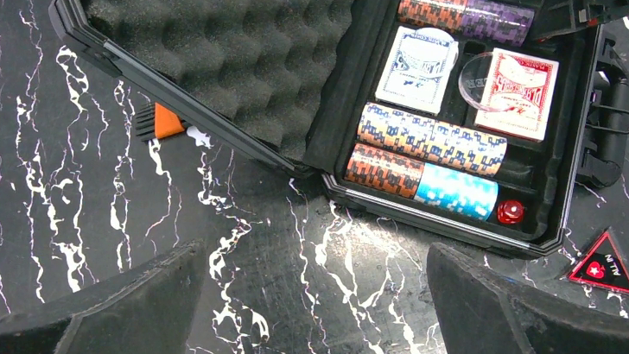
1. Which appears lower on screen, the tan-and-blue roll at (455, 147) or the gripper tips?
the gripper tips
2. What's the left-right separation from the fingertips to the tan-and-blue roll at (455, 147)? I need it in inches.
right: 5.0 in
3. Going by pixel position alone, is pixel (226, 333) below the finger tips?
yes
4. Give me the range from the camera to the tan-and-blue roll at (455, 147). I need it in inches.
about 13.5 in
